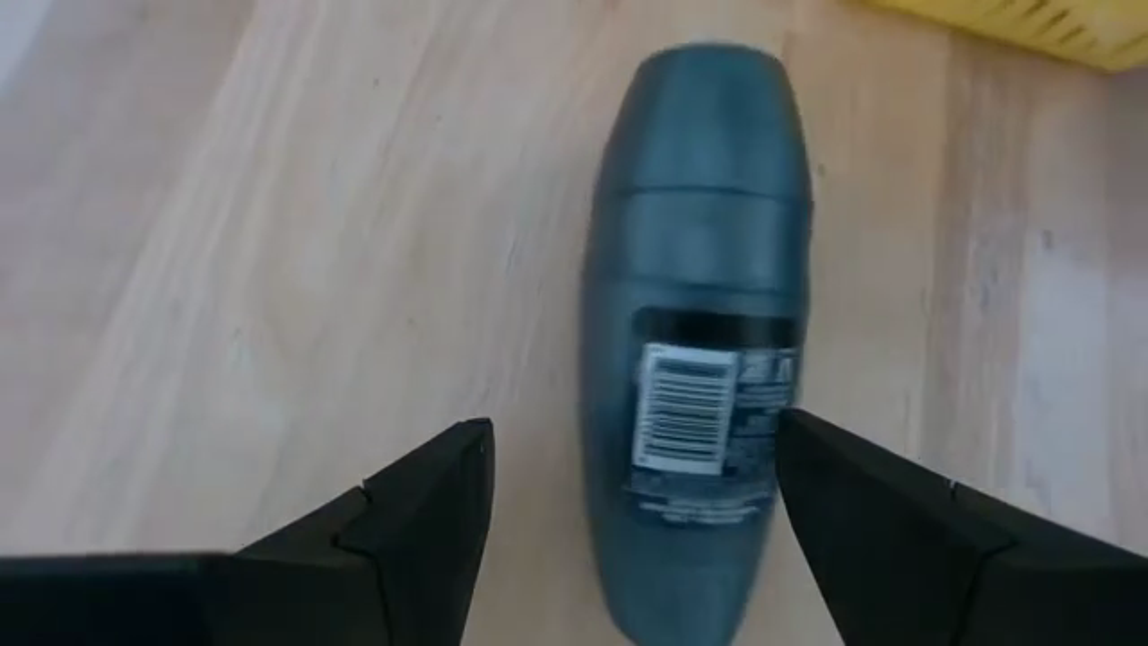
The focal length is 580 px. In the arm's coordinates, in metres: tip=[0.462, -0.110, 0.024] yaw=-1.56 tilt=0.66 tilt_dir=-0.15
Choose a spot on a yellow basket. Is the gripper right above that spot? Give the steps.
Yellow basket: pixel (1089, 33)
Going straight down, the gripper lands at: (632, 430)
Offset right in the image ≈ 0.121 m
Offset up in the image ≈ 0.103 m
Image right, in the arm's axes = (cos(yaw), sin(yaw)) = (cos(-1.56), sin(-1.56)) = (0.011, -1.000)
Image up, in the arm's axes = (-sin(yaw), cos(yaw)) = (1.000, 0.011)
Move = offset right × image right + offset up × image up = 0.121 × (0.011, -1.000) + 0.103 × (1.000, 0.011) = (0.104, -0.120) m
Goal = tip + move = (0.462, -0.110) + (0.104, -0.120) = (0.566, -0.230) m
Length of the move = √(0.104² + (-0.120)²) = 0.159 m
Lined up (within 0.02 m)? 0.159 ≥ 0.02, so no
